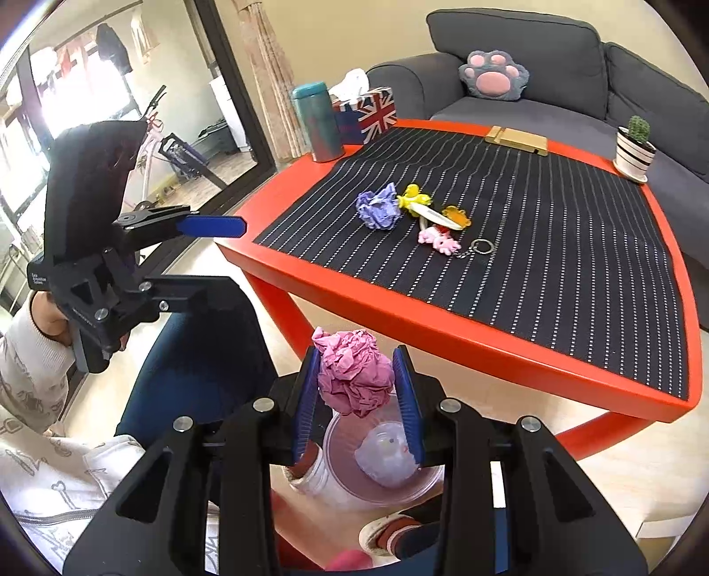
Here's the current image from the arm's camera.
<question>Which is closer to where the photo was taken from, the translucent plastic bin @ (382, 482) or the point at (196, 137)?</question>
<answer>The translucent plastic bin @ (382, 482).</answer>
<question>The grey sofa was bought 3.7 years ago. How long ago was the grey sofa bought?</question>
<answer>3.7 years ago</answer>
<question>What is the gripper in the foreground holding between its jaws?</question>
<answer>a crumpled pink ball</answer>
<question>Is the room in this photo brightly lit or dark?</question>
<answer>brightly lit</answer>
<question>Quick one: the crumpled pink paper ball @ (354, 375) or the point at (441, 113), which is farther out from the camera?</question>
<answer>The point at (441, 113).</answer>
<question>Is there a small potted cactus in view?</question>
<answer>yes</answer>
